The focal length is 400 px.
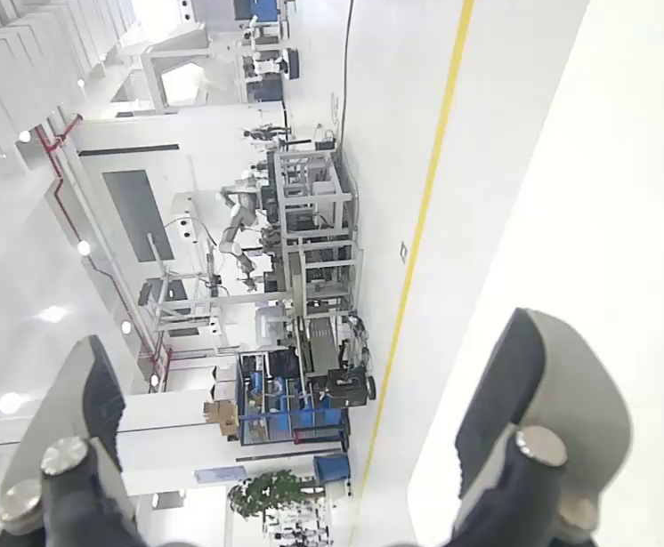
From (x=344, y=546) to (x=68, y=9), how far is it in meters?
8.293

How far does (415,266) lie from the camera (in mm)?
2780

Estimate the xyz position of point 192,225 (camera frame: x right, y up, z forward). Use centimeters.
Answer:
(-218.5, 70.3, 604.1)

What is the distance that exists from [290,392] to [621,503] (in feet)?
16.707

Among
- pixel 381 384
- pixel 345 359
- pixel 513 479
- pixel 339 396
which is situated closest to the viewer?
pixel 513 479

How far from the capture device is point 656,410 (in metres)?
0.263

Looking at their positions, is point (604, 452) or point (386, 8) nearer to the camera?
point (604, 452)

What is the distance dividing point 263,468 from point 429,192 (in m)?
4.784

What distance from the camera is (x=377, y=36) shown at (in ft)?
10.398

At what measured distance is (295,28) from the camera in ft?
20.220

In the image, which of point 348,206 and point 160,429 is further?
point 160,429

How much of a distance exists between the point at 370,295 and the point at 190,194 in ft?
11.829

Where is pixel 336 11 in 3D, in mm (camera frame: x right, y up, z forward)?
(5, 2462, 4022)

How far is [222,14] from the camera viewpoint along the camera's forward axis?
11.842 ft

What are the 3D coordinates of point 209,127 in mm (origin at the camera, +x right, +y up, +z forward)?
(-1849, 2119, 5919)

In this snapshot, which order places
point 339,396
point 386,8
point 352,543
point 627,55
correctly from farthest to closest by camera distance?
point 352,543 → point 339,396 → point 386,8 → point 627,55

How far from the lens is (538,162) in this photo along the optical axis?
37.0 cm

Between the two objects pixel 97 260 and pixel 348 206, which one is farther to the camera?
pixel 97 260

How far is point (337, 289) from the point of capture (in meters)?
4.962

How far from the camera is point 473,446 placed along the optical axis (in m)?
0.092

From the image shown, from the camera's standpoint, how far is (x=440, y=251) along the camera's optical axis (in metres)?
2.381

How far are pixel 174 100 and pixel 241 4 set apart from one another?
276.6cm

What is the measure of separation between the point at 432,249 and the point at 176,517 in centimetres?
653.4
